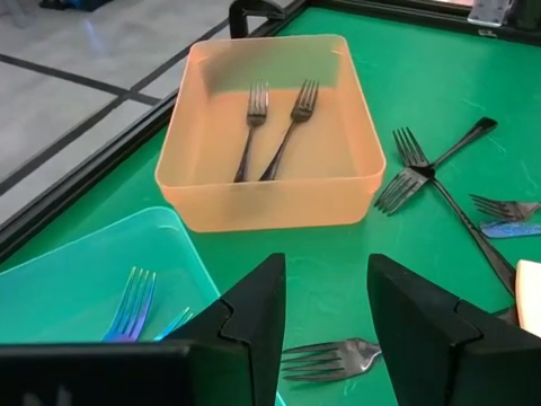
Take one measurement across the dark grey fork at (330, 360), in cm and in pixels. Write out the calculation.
Physical size ≈ 2.6 cm
Endpoints: (328, 341), (333, 380)
Size in pixels = √((333 − 328)² + (380 − 341)²) = 39 px
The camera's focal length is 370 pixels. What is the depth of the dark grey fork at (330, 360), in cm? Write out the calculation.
Distance from the camera = focal length × physical size ÷ size in pixels = 370 × 2.6 ÷ 39 = 24.7 cm
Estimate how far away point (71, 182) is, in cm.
36.5
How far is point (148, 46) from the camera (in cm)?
238.6
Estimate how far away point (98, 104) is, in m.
1.965
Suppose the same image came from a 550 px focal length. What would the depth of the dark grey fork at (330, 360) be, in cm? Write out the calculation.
Distance from the camera = focal length × physical size ÷ size in pixels = 550 × 2.6 ÷ 39 = 36.7 cm
